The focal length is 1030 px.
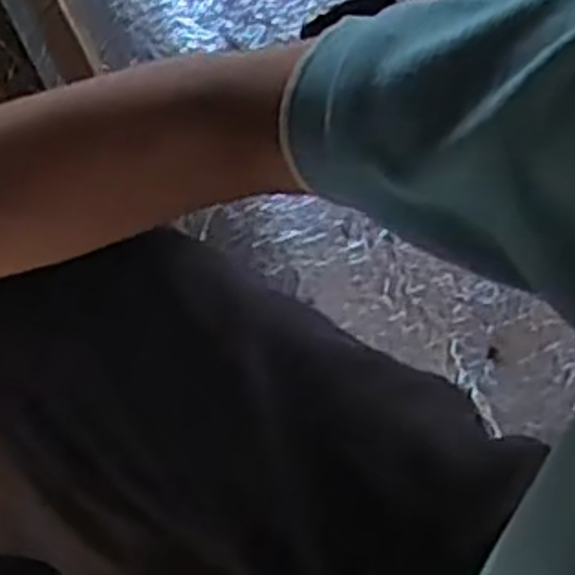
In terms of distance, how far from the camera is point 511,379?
692 mm

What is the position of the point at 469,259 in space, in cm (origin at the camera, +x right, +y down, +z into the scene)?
(6.2, -1.0, 36.8)

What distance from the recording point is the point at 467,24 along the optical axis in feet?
1.053

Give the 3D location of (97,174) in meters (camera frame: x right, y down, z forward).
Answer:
(-0.074, -0.044, 0.396)

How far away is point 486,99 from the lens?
307mm

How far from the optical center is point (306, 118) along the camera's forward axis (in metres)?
0.345

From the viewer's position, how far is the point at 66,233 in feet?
1.327

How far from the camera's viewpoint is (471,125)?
31.1 centimetres

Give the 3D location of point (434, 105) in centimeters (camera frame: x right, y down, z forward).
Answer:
(4.3, -5.5, 32.0)

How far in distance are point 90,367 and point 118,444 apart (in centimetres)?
4.2

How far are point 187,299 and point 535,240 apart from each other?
154 mm

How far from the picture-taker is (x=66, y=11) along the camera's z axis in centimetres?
77.9

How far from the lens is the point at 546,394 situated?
68.3 cm

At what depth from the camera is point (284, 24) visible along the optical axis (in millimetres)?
794
